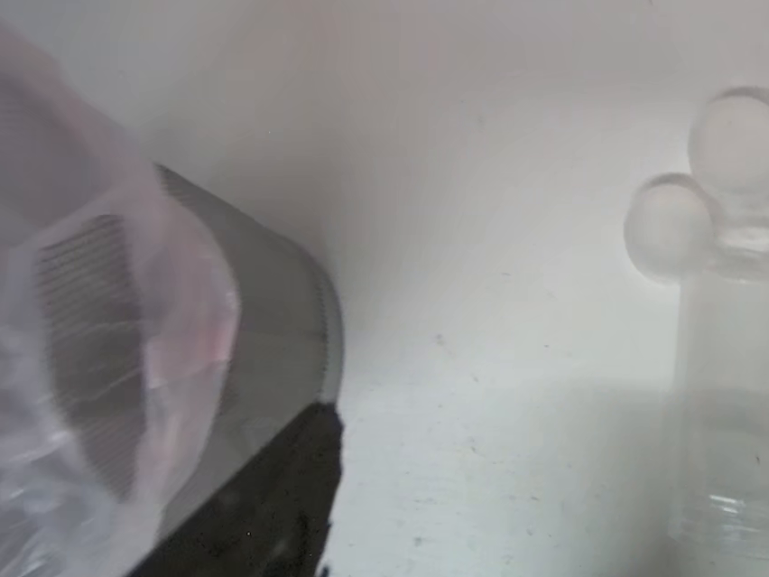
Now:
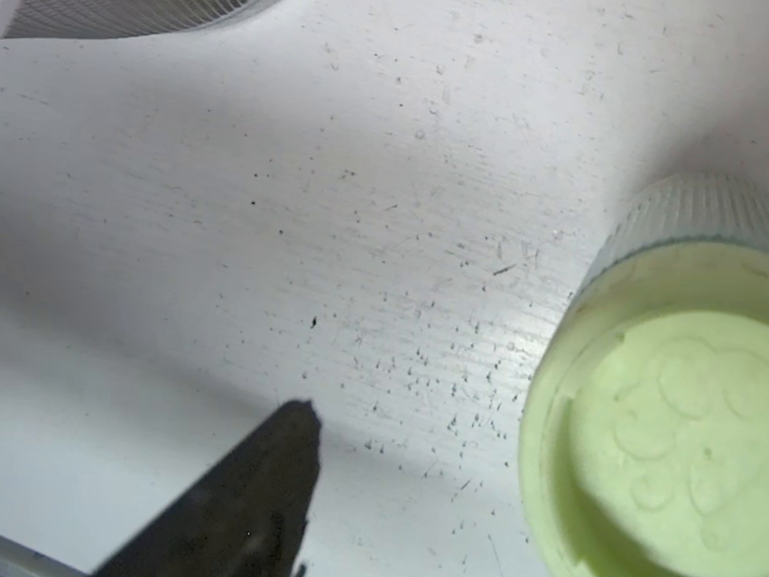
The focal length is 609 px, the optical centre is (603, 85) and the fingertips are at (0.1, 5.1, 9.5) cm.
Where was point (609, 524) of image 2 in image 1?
out of view
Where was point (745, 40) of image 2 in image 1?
[624, 504]
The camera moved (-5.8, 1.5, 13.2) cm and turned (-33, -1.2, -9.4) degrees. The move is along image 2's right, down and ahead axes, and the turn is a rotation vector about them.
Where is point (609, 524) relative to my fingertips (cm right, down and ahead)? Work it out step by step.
Match in image 1: out of view, so can't triangulate
Depth by eye ≈ 12.9 cm
Right of the camera ≈ 0.1 cm
Down from the camera ≈ 8.7 cm
Offset = (right, down, depth) - fingertips = (0.1, 8.7, 12.9) - (0.1, 5.1, 9.5) = (0.0, 3.6, 3.4) cm
Would closing now pinch that exact spot? no
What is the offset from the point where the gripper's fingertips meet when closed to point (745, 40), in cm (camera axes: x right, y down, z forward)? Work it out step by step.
Match in image 1: (624, 504)
Lens distortion: small
With the camera's turn undone = (624, 504) rotated by (33, 1.2, 9.4) degrees = (602, 102)
Disparity in x = 602 - 745 = -143 px
Pixels from centre = 602 - 603 = -1 px
Depth = (focal length * move right - pixels from centre * move ahead) / disparity = (609 * (-5.8) - (-1) * 13.2) / (-143) = (-3532.2 - (-13.2)) / (-143) = -3519 / (-143) = 24.6 cm
Right of the camera = (x - centre x) * depth / focal length = (745 - 603) * 24.6 / 609 = 5.7 cm
Down from the camera = (y - centre y) * depth / focal length = (40 - 85) * 24.6 / 609 = -1.8 cm
Offset = (right, down, depth) - fingertips = (5.7, -1.8, 24.6) - (0.1, 5.1, 9.5) = (5.6, -6.9, 15.1) cm
Would closing now pinch that exact spot? no
